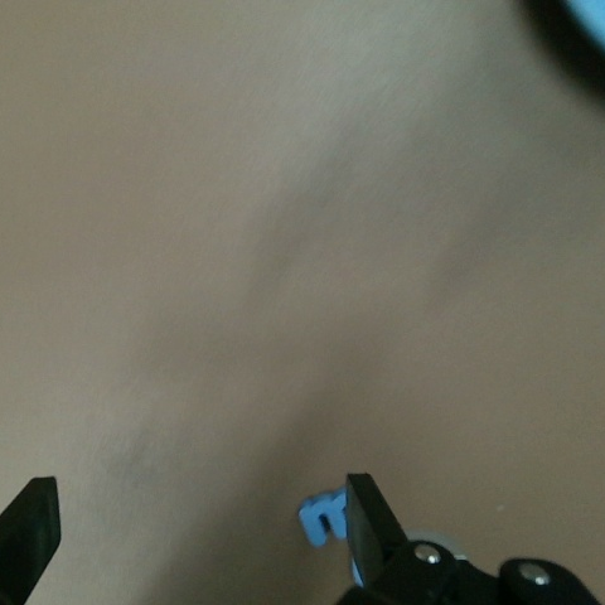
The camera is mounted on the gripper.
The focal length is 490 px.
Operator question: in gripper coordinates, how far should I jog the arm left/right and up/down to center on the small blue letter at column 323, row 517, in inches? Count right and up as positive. [2.4, -2.9]
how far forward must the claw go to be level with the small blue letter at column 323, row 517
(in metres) 0.102
